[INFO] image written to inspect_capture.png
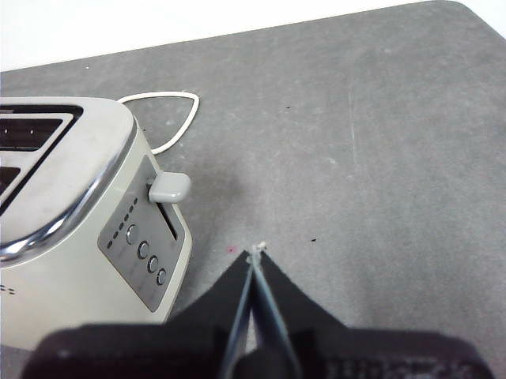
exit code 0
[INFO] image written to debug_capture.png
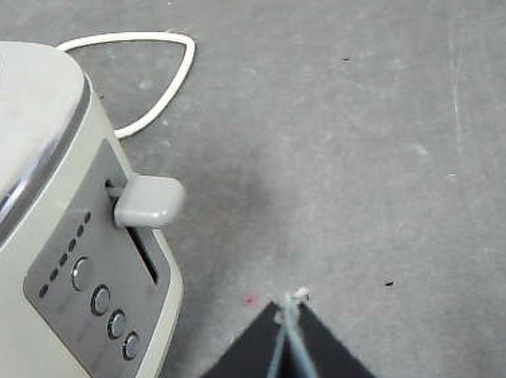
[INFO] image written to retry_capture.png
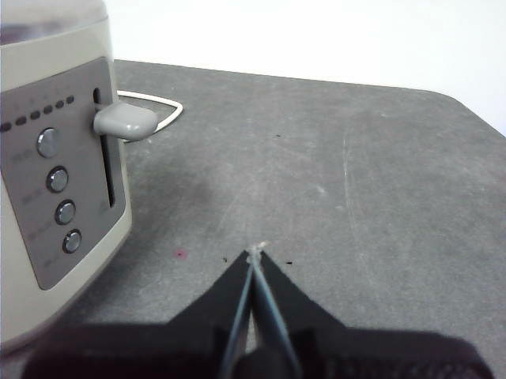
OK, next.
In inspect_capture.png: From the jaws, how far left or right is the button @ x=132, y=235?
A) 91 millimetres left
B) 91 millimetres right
A) 91 millimetres left
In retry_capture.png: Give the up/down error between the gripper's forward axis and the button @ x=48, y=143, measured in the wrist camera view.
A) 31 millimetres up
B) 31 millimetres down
A) 31 millimetres up
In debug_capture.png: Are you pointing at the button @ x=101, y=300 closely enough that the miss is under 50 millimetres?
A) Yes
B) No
B) No
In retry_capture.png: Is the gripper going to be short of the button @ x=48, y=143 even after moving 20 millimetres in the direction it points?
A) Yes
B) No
A) Yes
